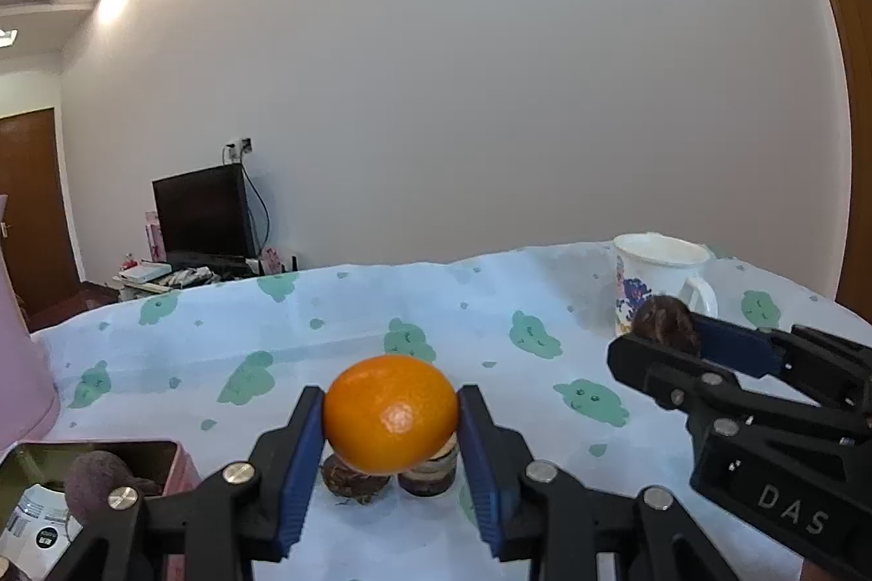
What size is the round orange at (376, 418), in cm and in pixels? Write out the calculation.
Real size ≈ 3.8 cm
Endpoints: (328, 440), (450, 385)
Size in the image = sqrt((450 - 328)^2 + (440 - 385)^2) = 134 px
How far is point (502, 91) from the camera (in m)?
1.144
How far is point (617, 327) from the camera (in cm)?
34.9
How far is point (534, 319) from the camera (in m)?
0.382
